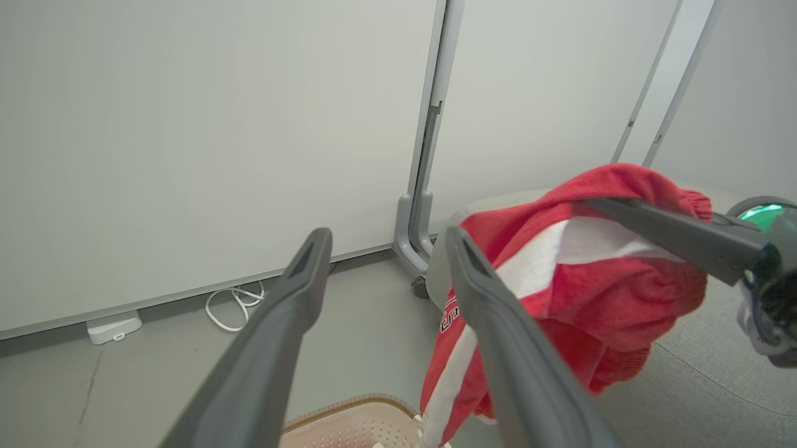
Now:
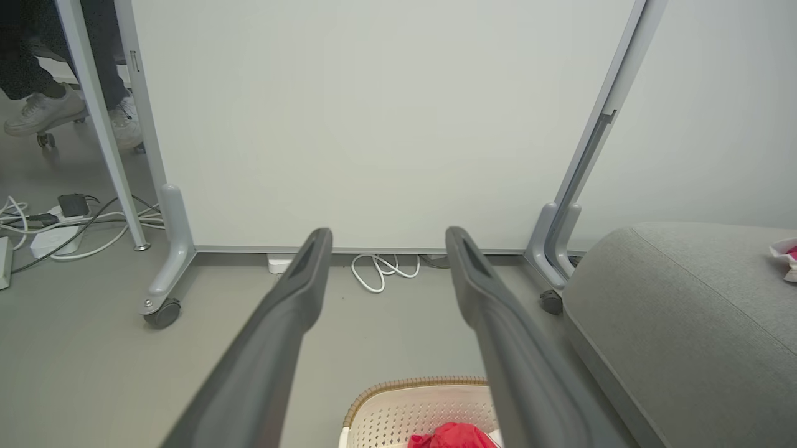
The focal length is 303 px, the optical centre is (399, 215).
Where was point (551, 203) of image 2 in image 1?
[405, 194]
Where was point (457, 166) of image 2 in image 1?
[301, 174]
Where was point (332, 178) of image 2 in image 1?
[146, 214]
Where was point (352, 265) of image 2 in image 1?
[206, 306]
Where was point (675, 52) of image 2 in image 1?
[479, 44]
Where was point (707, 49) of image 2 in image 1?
[505, 39]
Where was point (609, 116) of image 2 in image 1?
[437, 107]
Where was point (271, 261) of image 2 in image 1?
[91, 330]
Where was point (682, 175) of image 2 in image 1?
[508, 150]
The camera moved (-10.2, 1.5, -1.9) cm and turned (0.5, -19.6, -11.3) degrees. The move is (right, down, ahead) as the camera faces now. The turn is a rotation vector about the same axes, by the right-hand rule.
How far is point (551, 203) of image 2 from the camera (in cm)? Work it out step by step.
Same point in image 1: (405, 194)
Lens distortion: small
With the camera's turn undone = (405, 194) rotated by (-0.5, 19.6, 11.3) degrees = (517, 208)
Shift in x = 517 − 551 = -34 px
Pixels from centre = 517 − 399 = 118 px
Depth = (focal length × move right − pixels from centre × move ahead) / shift = (303 × (-10.2) − 118 × (-1.9)) / (-34) = (-3090.6 − (-224.2)) / (-34) = -2866.4 / (-34) = 84.3 cm
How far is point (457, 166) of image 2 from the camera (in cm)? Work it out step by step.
Same point in image 1: (301, 174)
Lens distortion: small
With the camera's turn undone = (301, 174) rotated by (-0.5, 19.6, 11.3) degrees = (416, 171)
Shift in x = 416 − 457 = -41 px
Pixels from centre = 416 − 399 = 17 px
Depth = (focal length × move right − pixels from centre × move ahead) / shift = (303 × (-10.2) − 17 × (-1.9)) / (-41) = (-3090.6 − (-32.3)) / (-41) = -3058.3 / (-41) = 74.6 cm
